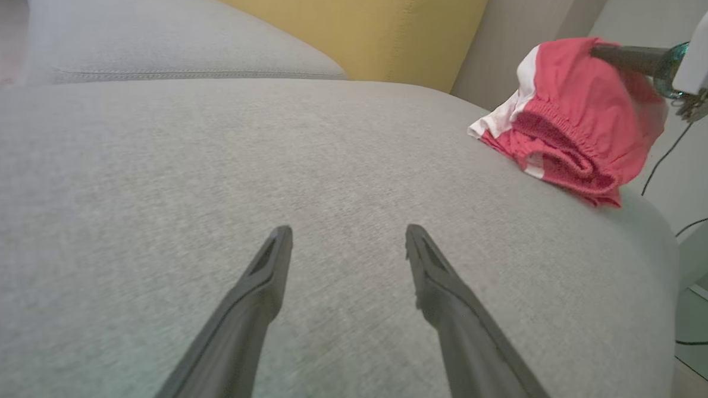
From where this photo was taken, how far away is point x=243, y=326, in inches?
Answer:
The depth is 3 in.
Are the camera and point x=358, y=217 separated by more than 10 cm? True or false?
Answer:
true
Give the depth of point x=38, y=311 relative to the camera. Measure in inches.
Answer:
Point x=38, y=311 sits about 3 in away.
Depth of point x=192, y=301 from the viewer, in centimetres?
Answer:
Looks like 11 cm.
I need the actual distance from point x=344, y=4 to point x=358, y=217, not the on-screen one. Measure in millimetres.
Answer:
About 715 mm.
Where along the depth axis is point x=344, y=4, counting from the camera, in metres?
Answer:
Close to 0.70 m.
